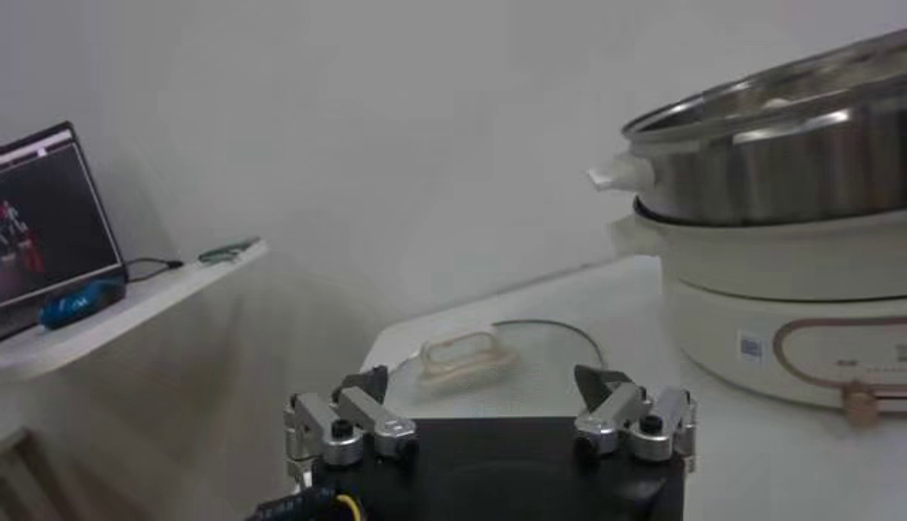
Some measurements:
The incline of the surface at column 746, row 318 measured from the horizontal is 85 degrees.
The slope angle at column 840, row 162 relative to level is 87 degrees.
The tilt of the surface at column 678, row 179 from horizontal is 85 degrees.
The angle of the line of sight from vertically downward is 75 degrees.
